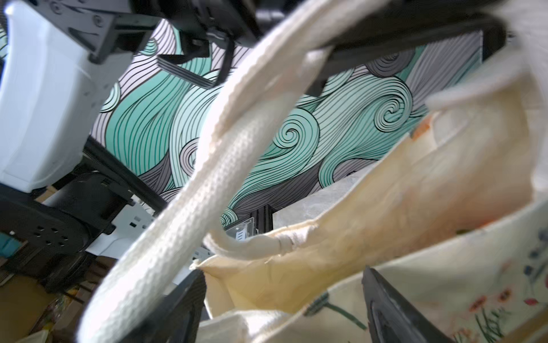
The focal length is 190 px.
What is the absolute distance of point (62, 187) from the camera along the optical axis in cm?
24.1

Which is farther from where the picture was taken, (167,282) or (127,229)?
(127,229)

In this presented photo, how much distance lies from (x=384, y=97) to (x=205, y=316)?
0.599 m

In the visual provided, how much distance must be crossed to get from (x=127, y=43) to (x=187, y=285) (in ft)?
0.629

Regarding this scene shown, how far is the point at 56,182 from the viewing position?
0.803 ft

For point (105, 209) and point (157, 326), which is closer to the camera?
point (157, 326)

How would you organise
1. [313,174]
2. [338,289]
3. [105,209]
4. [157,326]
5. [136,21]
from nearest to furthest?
1. [157,326]
2. [338,289]
3. [136,21]
4. [105,209]
5. [313,174]

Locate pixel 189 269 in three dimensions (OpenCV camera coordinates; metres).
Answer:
(-0.132, 0.134, 0.275)

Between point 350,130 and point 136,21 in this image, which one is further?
point 350,130

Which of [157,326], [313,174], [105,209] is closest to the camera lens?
[157,326]

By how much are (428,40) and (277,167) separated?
550mm

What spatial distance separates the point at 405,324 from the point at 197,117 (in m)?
0.564

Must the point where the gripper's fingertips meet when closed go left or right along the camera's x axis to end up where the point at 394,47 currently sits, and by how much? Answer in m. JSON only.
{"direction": "right", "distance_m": 0.050}

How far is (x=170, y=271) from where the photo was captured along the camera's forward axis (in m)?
0.067

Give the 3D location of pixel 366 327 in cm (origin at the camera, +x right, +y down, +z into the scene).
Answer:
(4.8, 8.5, 11.0)

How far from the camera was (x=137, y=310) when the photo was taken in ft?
0.198

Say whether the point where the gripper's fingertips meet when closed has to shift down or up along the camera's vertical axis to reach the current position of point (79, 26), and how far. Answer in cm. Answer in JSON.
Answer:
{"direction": "up", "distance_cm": 14.2}

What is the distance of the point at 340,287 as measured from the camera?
0.318ft

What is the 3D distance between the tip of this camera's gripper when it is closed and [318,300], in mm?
23

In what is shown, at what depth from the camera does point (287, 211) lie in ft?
2.031

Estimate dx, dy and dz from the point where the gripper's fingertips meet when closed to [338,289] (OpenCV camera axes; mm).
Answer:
(30, 6, 3)

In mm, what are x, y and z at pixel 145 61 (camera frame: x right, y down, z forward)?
(-318, -235, 451)

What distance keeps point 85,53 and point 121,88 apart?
43.0cm

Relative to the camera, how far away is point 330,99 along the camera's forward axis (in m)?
0.530

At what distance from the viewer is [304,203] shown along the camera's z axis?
604 mm

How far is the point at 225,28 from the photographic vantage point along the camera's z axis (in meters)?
0.124
